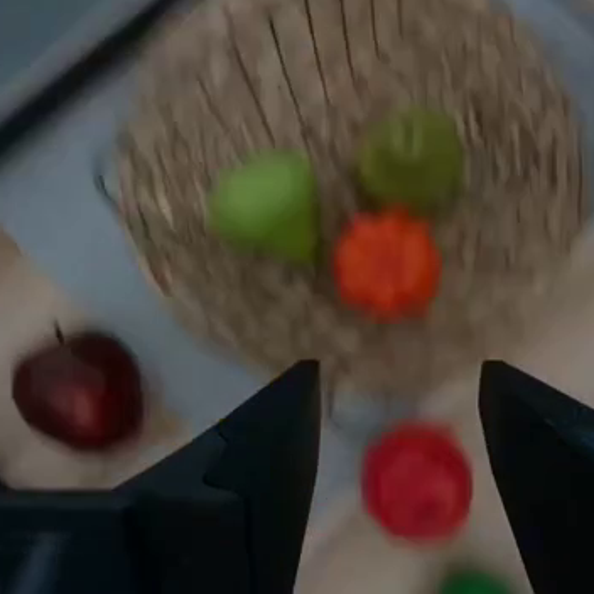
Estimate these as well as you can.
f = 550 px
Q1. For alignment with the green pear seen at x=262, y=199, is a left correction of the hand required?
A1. yes

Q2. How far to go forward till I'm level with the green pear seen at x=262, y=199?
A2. 0.260 meters.

